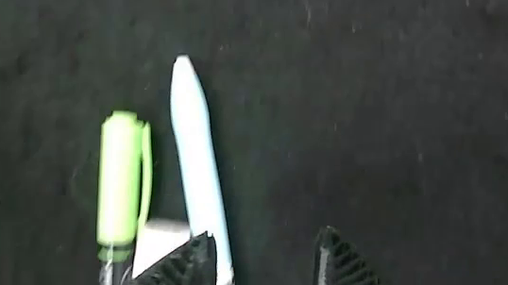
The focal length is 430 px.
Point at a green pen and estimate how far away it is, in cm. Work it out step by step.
Location: (125, 159)
Endpoints: (97, 205), (148, 208)
Span in pixels = √((148 - 97)² + (208 - 205)²) = 51 px
Physical span ≈ 1.7 cm
Distance = focal length × physical span / span in pixels = 430 × 1.7 / 51 = 14.3 cm
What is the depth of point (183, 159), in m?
0.144
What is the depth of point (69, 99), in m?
0.145
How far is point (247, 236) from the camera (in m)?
0.155
